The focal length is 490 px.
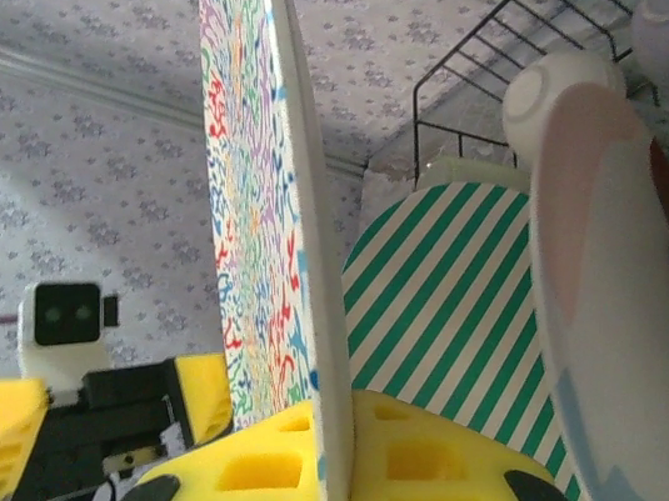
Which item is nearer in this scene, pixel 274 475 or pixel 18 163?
pixel 274 475

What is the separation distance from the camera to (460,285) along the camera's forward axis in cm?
35.3

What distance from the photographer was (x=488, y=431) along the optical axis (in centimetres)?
32.1

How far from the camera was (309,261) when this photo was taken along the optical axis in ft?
0.206

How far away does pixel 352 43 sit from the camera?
2.156 ft

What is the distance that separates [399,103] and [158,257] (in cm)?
46.5

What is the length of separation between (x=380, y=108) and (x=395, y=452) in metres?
0.773

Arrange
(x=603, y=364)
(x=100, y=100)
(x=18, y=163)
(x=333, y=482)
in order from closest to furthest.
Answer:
(x=333, y=482), (x=603, y=364), (x=18, y=163), (x=100, y=100)

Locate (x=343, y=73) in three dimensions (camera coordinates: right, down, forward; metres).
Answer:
(0.013, -0.266, 0.721)

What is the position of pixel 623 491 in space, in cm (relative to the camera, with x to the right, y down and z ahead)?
(11.3, 9.5, 19.3)

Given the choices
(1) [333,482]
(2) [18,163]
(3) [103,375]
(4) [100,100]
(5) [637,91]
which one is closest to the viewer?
(1) [333,482]

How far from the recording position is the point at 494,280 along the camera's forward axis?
36.2 centimetres

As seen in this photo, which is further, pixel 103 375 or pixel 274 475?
pixel 103 375

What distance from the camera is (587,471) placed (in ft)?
0.579

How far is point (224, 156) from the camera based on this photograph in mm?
216

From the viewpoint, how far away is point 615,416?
0.201m

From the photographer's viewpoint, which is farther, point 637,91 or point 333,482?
point 637,91

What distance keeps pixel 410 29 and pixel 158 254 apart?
51.6 centimetres

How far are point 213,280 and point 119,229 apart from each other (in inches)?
6.71

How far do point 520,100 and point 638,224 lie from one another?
21.1 cm

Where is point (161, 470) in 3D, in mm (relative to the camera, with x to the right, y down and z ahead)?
(-23, 29, 66)

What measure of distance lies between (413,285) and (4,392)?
0.793 ft

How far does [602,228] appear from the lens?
23.5cm
